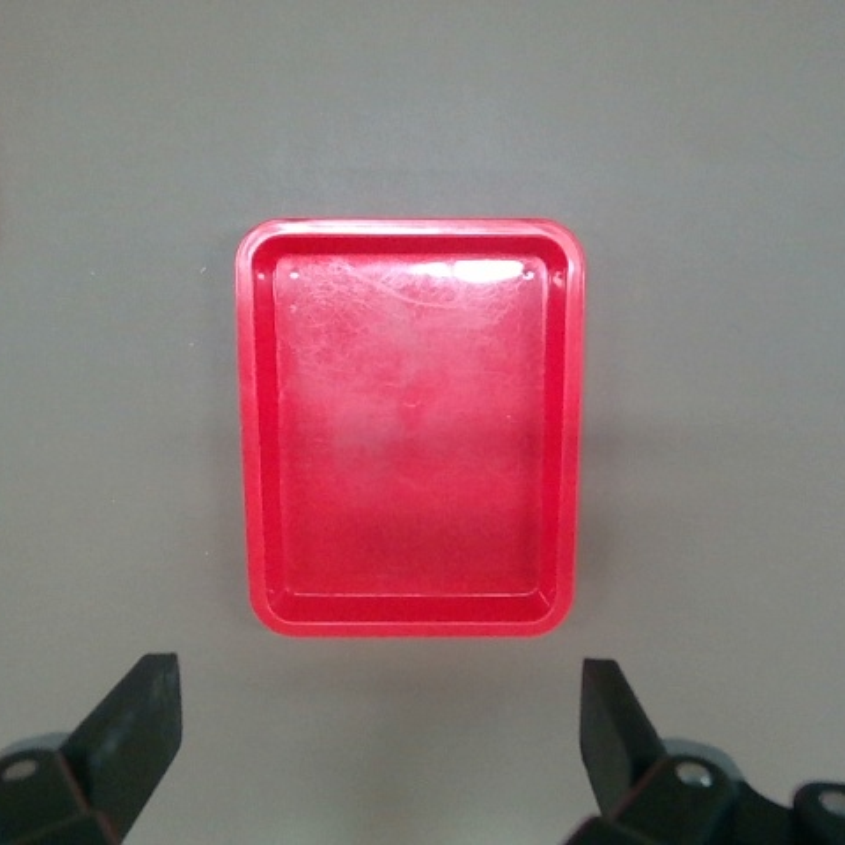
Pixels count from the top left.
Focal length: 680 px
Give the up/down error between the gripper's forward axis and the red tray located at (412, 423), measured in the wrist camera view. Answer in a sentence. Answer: You need 0.015 m up.
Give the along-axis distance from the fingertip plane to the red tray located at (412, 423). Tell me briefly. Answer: Roughly 0.400 m ahead of the tips.
